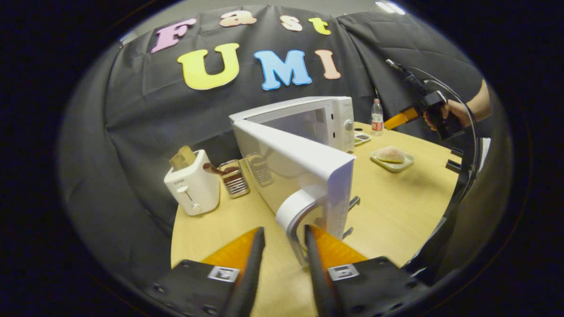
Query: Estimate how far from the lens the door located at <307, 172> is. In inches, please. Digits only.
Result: 5.1
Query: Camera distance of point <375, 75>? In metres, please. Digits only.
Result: 0.847
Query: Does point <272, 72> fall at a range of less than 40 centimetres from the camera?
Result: No
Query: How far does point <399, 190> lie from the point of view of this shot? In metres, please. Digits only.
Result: 0.358
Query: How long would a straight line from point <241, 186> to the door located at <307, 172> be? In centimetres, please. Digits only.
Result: 41.3
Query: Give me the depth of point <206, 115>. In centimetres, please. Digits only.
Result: 65.3
